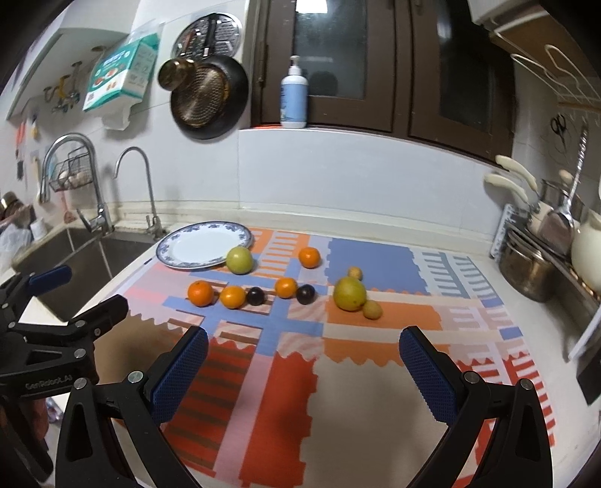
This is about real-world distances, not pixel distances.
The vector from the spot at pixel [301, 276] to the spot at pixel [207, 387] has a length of 245 mm.
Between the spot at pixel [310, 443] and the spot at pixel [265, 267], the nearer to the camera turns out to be the spot at pixel [310, 443].
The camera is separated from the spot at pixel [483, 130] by 418 mm.
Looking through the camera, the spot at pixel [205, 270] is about 403 mm away.
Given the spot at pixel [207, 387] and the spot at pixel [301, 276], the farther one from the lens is the spot at pixel [301, 276].
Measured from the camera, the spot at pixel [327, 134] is 457 mm away.
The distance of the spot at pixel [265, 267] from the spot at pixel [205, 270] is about 114 mm.
